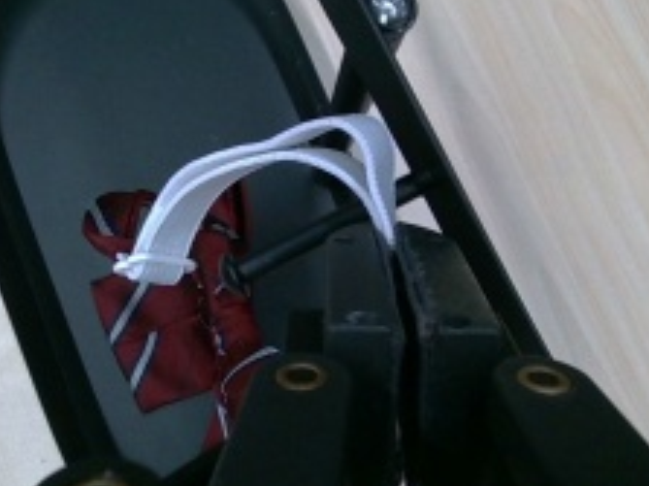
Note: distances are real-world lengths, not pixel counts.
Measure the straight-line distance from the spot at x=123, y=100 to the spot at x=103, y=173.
Roughly 3.6 cm in a straight line.
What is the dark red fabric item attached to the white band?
A bow tie
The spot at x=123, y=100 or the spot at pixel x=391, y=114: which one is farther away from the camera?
Farther: the spot at x=123, y=100
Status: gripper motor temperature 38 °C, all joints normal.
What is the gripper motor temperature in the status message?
The gripper motor temperature is 38 °C.
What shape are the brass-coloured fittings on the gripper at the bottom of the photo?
Round, like rings
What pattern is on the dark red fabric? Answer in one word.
Stripes
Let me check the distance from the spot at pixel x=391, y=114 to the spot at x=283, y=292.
Around 18.2 cm, point to point.
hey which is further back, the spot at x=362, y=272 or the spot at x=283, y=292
The spot at x=283, y=292.
